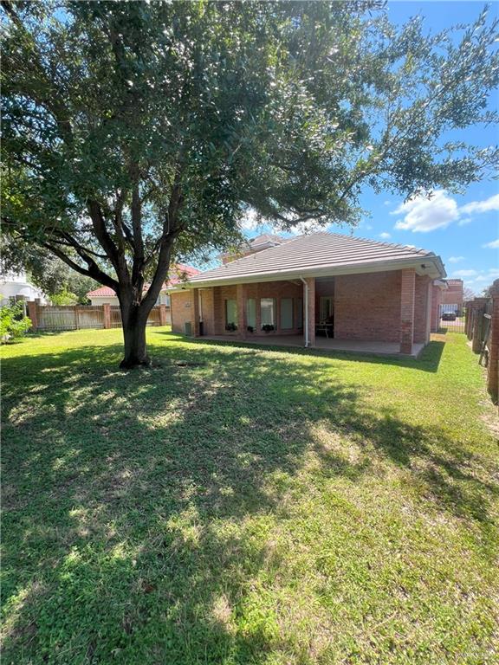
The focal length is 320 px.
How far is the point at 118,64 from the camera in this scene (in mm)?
3988

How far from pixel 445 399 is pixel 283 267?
827 cm

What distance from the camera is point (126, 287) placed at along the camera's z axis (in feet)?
27.2

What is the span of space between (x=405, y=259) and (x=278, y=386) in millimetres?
5750

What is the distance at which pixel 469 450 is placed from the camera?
4.17 meters

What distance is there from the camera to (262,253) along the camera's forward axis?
17078 millimetres

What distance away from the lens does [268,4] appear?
4262 millimetres

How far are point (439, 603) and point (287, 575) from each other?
99cm

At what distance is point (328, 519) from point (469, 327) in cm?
1619

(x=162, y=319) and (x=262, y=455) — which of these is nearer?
(x=262, y=455)

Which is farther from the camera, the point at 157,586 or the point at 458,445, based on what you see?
the point at 458,445

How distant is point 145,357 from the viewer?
29.1 feet

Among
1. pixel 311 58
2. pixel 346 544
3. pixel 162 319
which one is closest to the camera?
pixel 346 544

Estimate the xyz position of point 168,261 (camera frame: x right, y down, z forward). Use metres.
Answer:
(-2.10, -1.83, 8.41)

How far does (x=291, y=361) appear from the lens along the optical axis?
9.77 metres

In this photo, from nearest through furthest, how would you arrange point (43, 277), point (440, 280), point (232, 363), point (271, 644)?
point (271, 644)
point (232, 363)
point (43, 277)
point (440, 280)

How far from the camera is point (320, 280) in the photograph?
16594mm

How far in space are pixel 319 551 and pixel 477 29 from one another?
694 centimetres

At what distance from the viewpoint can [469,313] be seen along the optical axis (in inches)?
618

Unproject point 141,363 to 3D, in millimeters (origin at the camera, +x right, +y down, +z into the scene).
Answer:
(-2915, 831, 8773)

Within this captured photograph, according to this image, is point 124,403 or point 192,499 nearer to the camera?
point 192,499

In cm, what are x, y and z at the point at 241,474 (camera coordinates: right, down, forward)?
(-9, 157, 359)

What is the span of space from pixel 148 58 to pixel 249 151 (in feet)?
4.83
